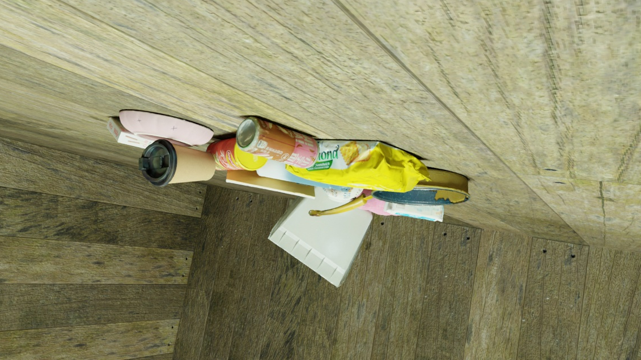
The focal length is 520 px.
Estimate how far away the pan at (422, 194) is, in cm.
112.0
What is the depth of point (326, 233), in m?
1.308
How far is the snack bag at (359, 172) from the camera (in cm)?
94.7
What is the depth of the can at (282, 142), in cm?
86.5
